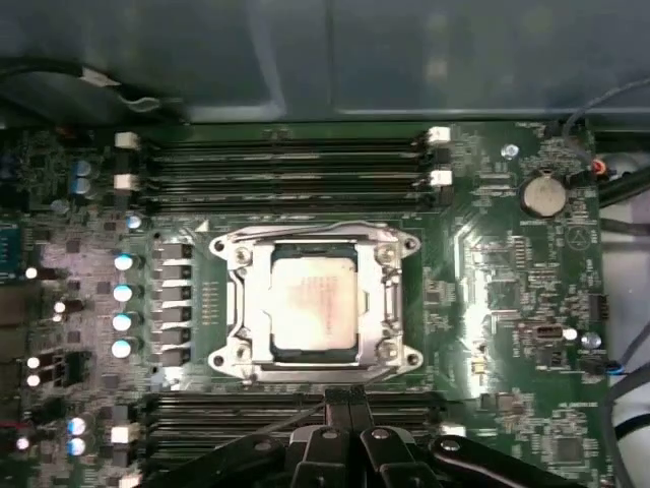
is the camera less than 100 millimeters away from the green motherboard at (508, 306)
nope
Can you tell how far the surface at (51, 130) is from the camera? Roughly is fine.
8 inches
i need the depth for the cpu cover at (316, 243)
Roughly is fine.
8 inches
